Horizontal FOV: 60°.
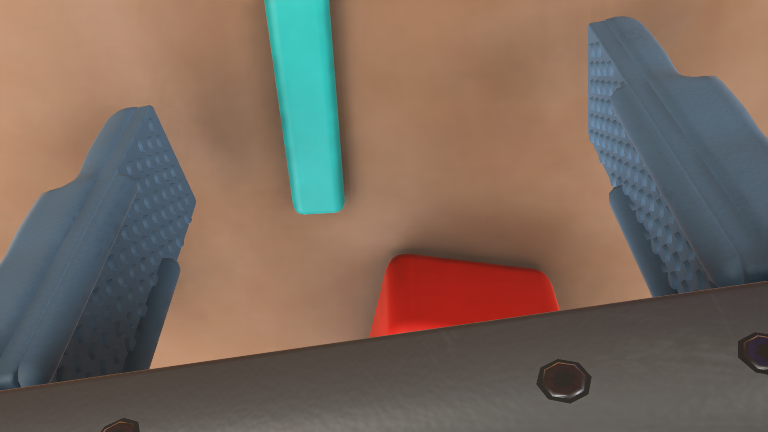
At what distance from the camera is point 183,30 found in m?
0.153

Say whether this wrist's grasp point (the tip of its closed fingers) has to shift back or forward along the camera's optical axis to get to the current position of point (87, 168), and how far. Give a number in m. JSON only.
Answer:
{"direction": "back", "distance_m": 0.022}

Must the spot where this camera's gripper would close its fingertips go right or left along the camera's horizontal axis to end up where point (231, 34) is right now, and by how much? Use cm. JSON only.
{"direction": "left", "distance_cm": 3.3}

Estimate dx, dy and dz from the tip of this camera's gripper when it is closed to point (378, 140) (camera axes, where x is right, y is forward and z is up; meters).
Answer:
(0.001, 0.021, -0.002)

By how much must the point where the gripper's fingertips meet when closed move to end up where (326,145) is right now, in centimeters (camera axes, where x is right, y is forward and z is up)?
(-1.2, 1.4, -0.4)

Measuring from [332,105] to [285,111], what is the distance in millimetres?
11

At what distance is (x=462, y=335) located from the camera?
0.067 m

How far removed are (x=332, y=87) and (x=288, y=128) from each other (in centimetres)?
1.5

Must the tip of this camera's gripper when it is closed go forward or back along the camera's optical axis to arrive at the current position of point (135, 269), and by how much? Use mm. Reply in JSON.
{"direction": "back", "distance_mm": 25}

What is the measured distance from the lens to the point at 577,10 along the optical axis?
0.499 feet

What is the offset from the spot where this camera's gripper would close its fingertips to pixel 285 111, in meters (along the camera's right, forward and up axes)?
(-0.022, 0.008, 0.003)

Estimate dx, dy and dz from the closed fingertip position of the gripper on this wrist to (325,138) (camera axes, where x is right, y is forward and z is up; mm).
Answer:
(-12, 13, -3)

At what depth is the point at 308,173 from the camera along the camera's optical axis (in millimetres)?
171

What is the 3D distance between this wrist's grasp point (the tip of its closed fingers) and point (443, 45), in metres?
0.024

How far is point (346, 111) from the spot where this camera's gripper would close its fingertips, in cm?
1.7

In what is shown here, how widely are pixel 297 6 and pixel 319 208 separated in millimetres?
55

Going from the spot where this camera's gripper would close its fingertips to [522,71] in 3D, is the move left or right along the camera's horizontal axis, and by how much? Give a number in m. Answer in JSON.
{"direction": "right", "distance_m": 0.035}

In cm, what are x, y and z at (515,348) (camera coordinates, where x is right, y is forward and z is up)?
(1.3, 6.5, -1.3)

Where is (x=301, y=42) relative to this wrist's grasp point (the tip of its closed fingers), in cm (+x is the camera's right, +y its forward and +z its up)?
(-1.6, -0.3, 1.7)

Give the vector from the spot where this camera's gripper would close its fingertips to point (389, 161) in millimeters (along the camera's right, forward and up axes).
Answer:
(3, 25, -8)
